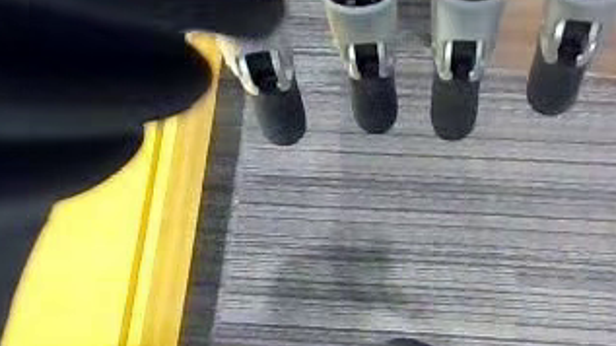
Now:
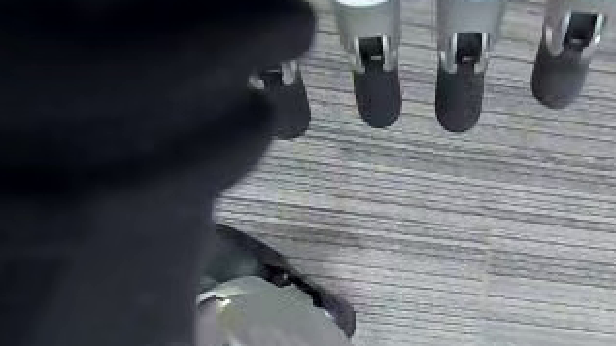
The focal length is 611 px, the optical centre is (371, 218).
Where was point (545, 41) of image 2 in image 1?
on the gripper
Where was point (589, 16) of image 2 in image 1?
on the gripper
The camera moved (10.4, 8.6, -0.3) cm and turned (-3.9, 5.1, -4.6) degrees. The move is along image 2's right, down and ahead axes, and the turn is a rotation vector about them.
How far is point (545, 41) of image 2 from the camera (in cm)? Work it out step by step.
Same point in image 1: it moves with the camera, so can't triangulate
Depth ~ 16.3 cm
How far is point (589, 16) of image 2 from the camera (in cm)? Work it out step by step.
Same point in image 1: it moves with the camera, so can't triangulate
Depth ~ 14.5 cm
